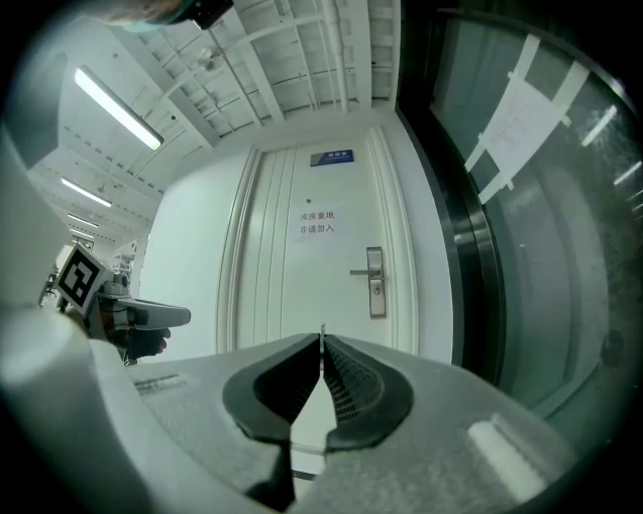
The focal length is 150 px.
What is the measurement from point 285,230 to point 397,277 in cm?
62.0

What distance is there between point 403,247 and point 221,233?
41.82 inches

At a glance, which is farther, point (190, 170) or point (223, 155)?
point (190, 170)

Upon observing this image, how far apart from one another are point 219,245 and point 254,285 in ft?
1.227

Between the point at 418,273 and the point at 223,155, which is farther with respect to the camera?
the point at 223,155

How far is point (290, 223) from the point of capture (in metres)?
0.838

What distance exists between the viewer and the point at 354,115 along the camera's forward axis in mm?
956

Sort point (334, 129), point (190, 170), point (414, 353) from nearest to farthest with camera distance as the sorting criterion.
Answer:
1. point (414, 353)
2. point (334, 129)
3. point (190, 170)

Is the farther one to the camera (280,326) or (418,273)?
(280,326)

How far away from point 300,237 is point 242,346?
69.0 cm

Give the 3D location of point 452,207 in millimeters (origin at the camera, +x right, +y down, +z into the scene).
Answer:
(595, -222, 543)

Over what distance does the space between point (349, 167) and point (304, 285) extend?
2.450 feet

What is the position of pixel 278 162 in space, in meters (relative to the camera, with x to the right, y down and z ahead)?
(-0.325, -0.708, 1.003)

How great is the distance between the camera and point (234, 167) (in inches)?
42.36

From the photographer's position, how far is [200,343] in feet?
2.407

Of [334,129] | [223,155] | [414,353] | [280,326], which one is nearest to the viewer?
[414,353]

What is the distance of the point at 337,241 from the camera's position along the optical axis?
0.749 m

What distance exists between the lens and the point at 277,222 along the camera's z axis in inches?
33.89

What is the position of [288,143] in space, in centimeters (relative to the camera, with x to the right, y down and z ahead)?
(-25.8, -87.2, 99.7)

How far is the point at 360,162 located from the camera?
0.838 meters

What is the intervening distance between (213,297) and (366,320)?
0.859 metres

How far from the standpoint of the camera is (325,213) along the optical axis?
802 mm

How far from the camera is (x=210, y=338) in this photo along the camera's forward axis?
0.726m
